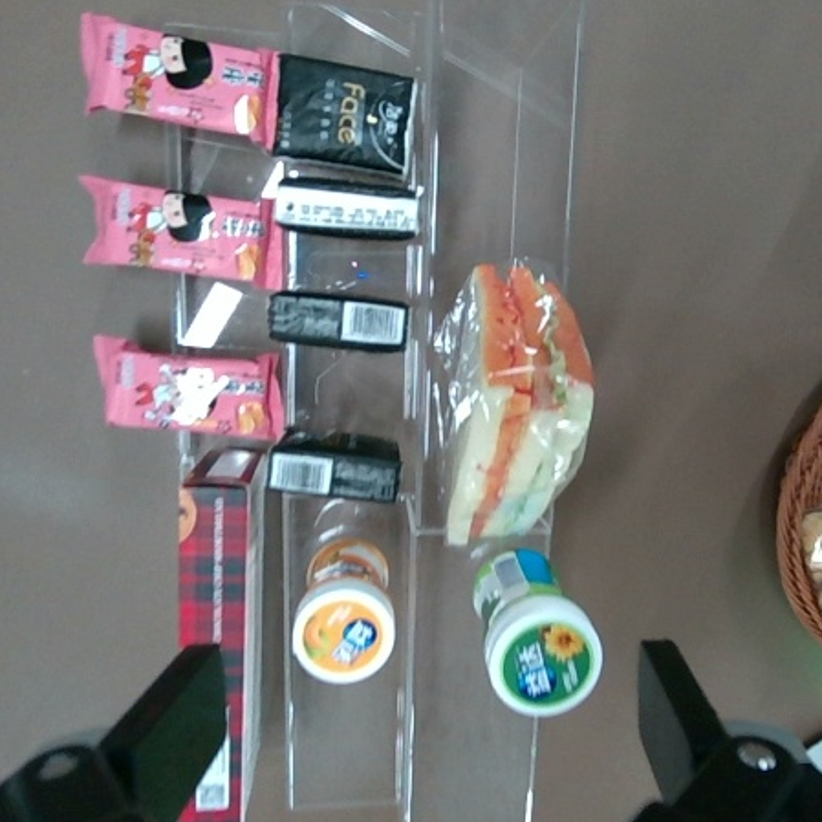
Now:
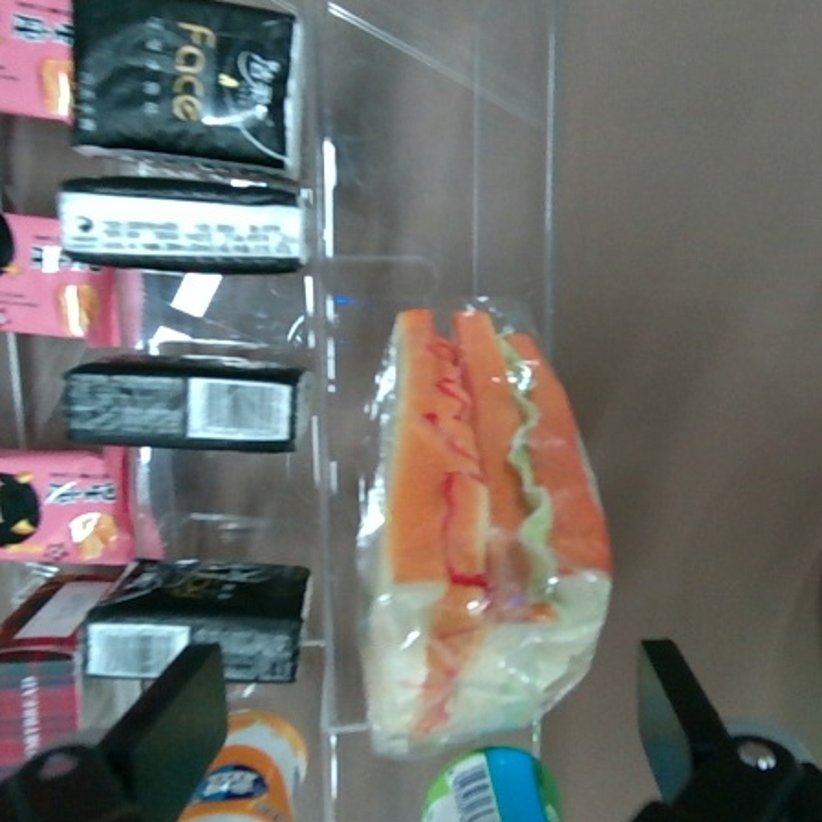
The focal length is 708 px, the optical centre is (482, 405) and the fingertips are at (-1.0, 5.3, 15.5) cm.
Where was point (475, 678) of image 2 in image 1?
[521, 456]
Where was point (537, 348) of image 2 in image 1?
[558, 290]
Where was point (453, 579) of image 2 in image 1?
[515, 389]
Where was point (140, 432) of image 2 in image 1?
[313, 335]
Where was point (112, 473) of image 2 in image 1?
[263, 374]
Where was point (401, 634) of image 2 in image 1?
[489, 415]
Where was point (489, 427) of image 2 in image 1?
[531, 327]
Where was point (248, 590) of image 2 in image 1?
[364, 445]
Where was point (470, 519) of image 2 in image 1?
[524, 364]
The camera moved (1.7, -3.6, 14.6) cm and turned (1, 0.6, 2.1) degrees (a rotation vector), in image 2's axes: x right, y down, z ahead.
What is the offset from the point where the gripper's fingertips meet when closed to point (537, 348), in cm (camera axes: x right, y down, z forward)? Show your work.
Same point in image 1: (558, 290)
Lens distortion: small
Corrected for the turn = (558, 290) rotated by (-1, -0.6, -2.1) degrees = (546, 300)
Shift in y = 300 − 348 = -48 px
Pixels from centre = 300 − 405 = -105 px
Depth = (focal length × move down − pixels from centre × move ahead) / shift = (708 × (-3.6) − (-105) × 14.6) / (-48) = (-2548.8 − (-1533)) / (-48) = -1015.8 / (-48) = 21.2 cm
Right of the camera = (x − centre x) × depth / focal length = (537 − 482) × 21.2 / 708 = 1.6 cm
Down from the camera = (y − centre y) × depth / focal length = (348 − 405) × 21.2 / 708 = -1.7 cm
Offset = (right, down, depth) − fingertips = (1.6, -1.7, 21.2) − (-1.0, 5.3, 15.5) = (2.6, -7.0, 5.7) cm
Would the fingertips close on that exact spot? no
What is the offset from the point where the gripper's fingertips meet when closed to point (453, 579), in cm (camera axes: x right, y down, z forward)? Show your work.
Same point in image 1: (515, 389)
Lens distortion: small
Corrected for the turn = (515, 389) rotated by (-1, -0.6, -2.1) degrees = (507, 400)
Shift in y = 400 − 579 = -179 px
Pixels from centre = 400 − 405 = -5 px
Depth = (focal length × move down − pixels from centre × move ahead) / shift = (708 × (-3.6) − (-5) × 14.6) / (-179) = (-2548.8 − (-73)) / (-179) = -2475.8 / (-179) = 13.8 cm
Right of the camera = (x − centre x) × depth / focal length = (453 − 482) × 13.8 / 708 = -0.6 cm
Down from the camera = (y − centre y) × depth / focal length = (579 − 405) × 13.8 / 708 = 3.4 cm
Offset = (right, down, depth) − fingertips = (-0.6, 3.4, 13.8) − (-1.0, 5.3, 15.5) = (0.4, -1.9, -1.7) cm
Would the fingertips close on that exact spot? no
